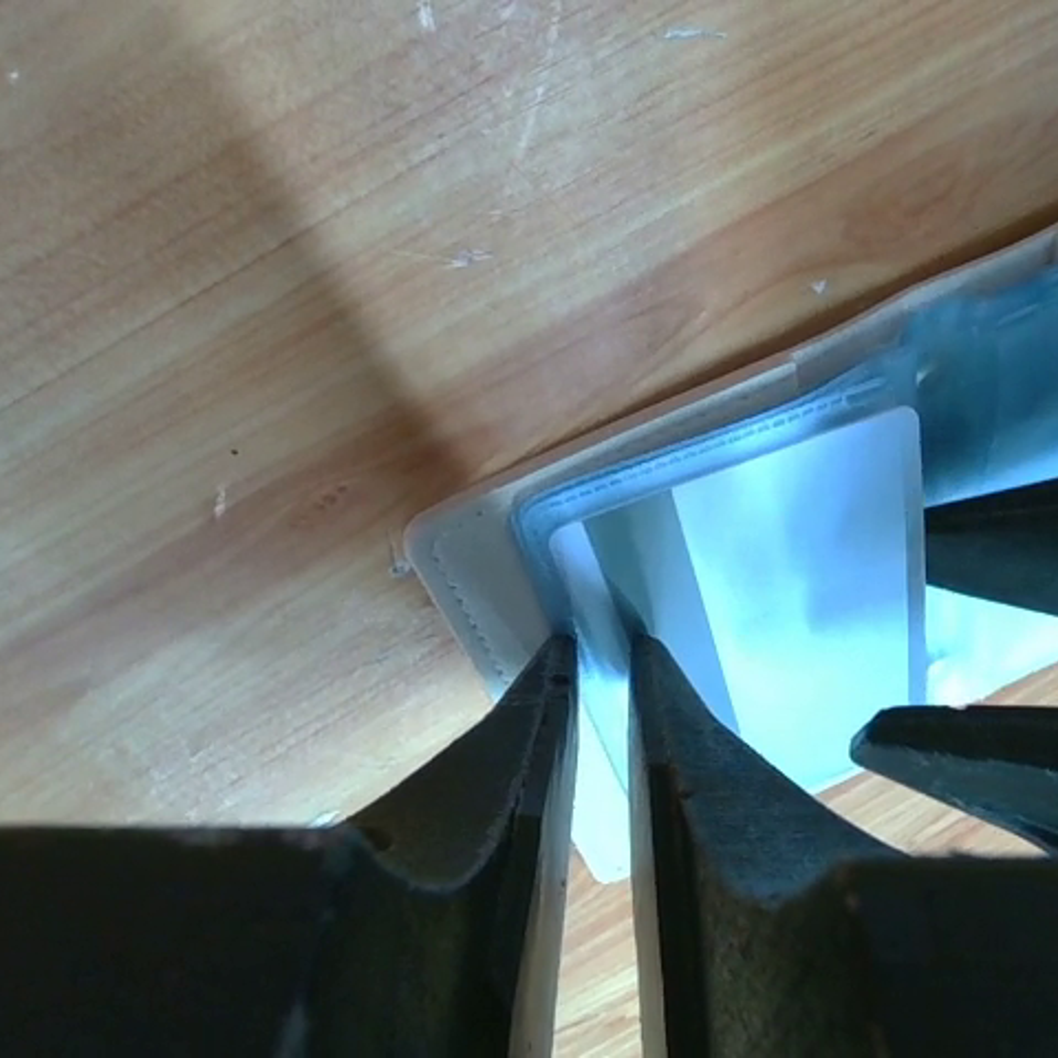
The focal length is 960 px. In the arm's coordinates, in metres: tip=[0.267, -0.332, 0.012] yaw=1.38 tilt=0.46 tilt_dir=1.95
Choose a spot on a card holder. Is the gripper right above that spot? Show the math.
Card holder: at (459, 563)
Where the gripper would land: (586, 629)
Gap right in the image ≈ -0.020 m
Gap up in the image ≈ 0.022 m
Image right, in the arm's axes = (cos(yaw), sin(yaw)) = (cos(1.38), sin(1.38)) = (0.190, 0.982)
Image up, in the arm's axes = (-sin(yaw), cos(yaw)) = (-0.982, 0.190)
Move = gap right × image right + gap up × image up = -0.020 × (0.190, 0.982) + 0.022 × (-0.982, 0.190) = (-0.025, -0.015) m
New position = tip + move = (0.267, -0.332) + (-0.025, -0.015) = (0.242, -0.347) m
Length of the move = √((-0.025)² + (-0.015)²) = 0.029 m
Lined up (within 0.02 m)? 0.029 ≥ 0.02, so no
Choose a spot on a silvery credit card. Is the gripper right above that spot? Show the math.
Silvery credit card: at (805, 571)
Where the gripper would land: (586, 629)
Gap right in the image ≈ 0.031 m
Gap up in the image ≈ 0.011 m
Image right, in the arm's axes = (cos(yaw), sin(yaw)) = (cos(1.38), sin(1.38)) = (0.190, 0.982)
Image up, in the arm's axes = (-sin(yaw), cos(yaw)) = (-0.982, 0.190)
Move = gap right × image right + gap up × image up = 0.031 × (0.190, 0.982) + 0.011 × (-0.982, 0.190) = (-0.005, 0.033) m
New position = tip + move = (0.267, -0.332) + (-0.005, 0.033) = (0.262, -0.299) m
Length of the move = √((-0.005)² + 0.033²) = 0.033 m
Lined up (within 0.02 m)? 0.033 ≥ 0.02, so no
